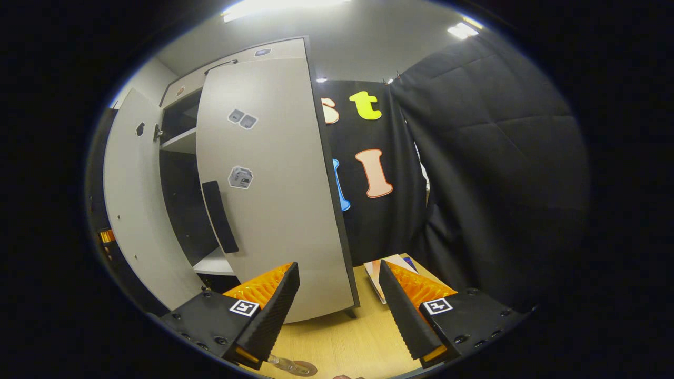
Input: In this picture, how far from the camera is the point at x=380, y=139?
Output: 971 mm.
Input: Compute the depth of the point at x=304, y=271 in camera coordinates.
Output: About 349 mm from the camera.
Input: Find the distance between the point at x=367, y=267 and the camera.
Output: Approximately 683 mm.
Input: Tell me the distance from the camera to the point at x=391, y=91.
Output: Around 973 mm.
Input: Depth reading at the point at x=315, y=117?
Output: Somewhere near 311 mm.
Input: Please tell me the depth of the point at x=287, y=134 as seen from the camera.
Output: Estimated at 306 mm.
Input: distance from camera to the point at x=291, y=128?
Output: The camera is 306 mm from the point at x=291, y=128.
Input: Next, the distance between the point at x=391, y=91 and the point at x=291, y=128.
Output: ~1079 mm
